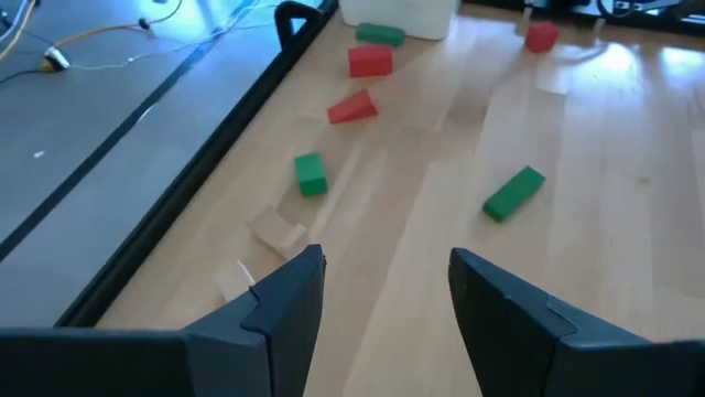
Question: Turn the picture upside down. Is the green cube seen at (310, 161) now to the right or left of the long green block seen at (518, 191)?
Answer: right

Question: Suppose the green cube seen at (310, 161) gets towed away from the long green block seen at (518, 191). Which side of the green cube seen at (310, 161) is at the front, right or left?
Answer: left

